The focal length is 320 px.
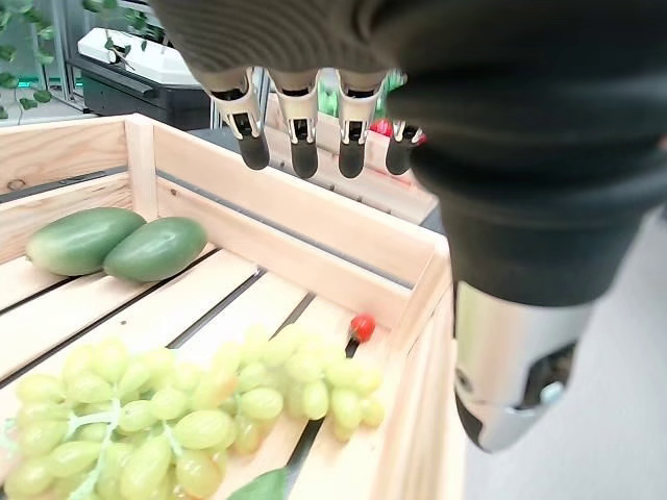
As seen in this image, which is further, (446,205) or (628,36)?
(446,205)

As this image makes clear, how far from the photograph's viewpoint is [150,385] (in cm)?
22.1

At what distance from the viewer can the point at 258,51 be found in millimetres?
78

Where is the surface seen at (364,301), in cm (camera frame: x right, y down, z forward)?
(2.6, 3.7, 36.1)

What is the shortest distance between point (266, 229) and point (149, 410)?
21.4cm

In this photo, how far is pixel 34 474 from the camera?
0.572ft

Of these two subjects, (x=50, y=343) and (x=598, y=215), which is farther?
(x=50, y=343)

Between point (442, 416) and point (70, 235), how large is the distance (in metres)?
0.336

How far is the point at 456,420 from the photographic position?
16.7 cm

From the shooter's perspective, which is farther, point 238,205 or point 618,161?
point 238,205

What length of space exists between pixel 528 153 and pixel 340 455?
0.801 feet

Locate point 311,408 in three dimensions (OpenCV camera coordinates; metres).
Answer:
(-0.022, 0.102, 0.237)

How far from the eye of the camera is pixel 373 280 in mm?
346

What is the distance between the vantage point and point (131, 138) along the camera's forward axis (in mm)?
363

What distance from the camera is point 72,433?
19.3 cm

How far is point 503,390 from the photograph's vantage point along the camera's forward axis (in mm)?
80

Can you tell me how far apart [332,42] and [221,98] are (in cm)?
7.7
